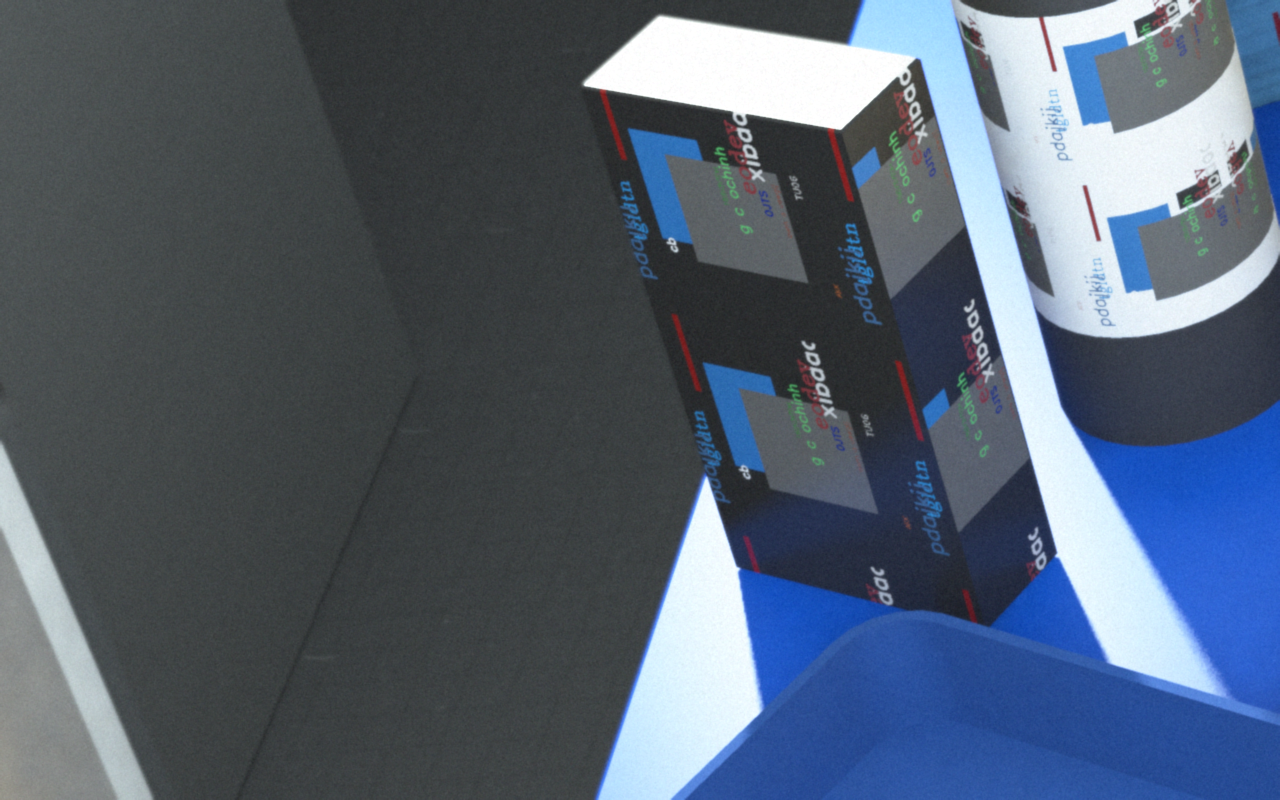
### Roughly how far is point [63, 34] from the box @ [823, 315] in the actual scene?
4.5 ft

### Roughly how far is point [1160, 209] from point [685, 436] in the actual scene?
5.2 ft

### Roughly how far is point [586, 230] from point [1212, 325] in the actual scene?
5.9 ft

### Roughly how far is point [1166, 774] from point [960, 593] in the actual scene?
0.3 ft

